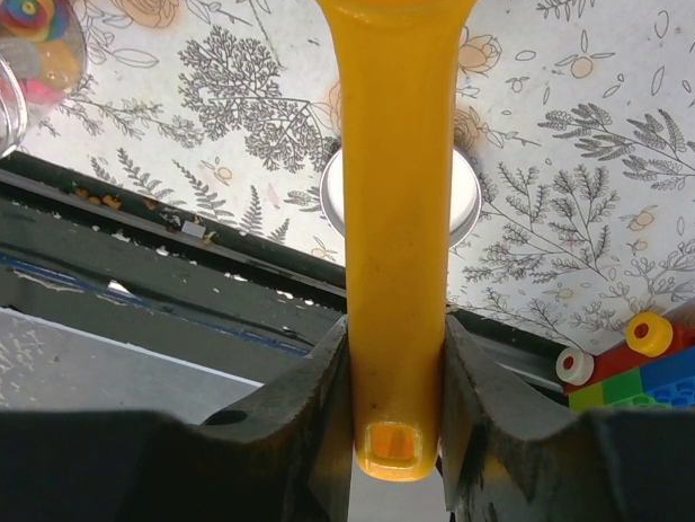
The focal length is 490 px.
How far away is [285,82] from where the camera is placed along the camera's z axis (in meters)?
0.233

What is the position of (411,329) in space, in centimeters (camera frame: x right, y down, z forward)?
(1.4, 1.5, 10.6)

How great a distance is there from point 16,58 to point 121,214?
0.137 m

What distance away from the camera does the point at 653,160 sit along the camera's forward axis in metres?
0.228

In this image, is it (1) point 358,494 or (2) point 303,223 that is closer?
(2) point 303,223

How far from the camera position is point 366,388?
113mm

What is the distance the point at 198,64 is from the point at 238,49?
22 mm

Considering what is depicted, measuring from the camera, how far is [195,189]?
28.8 cm

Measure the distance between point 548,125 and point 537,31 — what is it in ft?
0.149

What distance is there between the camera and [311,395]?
0.085 metres

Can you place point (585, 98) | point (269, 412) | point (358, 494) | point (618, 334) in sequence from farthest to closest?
1. point (358, 494)
2. point (618, 334)
3. point (585, 98)
4. point (269, 412)

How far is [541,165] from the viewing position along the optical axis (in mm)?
241

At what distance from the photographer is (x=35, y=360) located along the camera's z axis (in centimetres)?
44.8

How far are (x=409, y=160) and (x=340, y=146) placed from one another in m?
0.163

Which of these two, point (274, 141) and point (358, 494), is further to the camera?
point (358, 494)

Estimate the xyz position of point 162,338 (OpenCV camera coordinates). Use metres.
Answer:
(-0.142, 0.061, 0.394)

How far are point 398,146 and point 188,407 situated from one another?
0.442m

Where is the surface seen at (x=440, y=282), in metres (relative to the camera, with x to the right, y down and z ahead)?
(0.020, 0.005, 0.104)

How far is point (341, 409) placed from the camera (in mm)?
100

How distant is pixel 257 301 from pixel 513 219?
185mm

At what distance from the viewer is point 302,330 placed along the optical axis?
1.202 feet

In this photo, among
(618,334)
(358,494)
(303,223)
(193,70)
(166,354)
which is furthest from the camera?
(358,494)
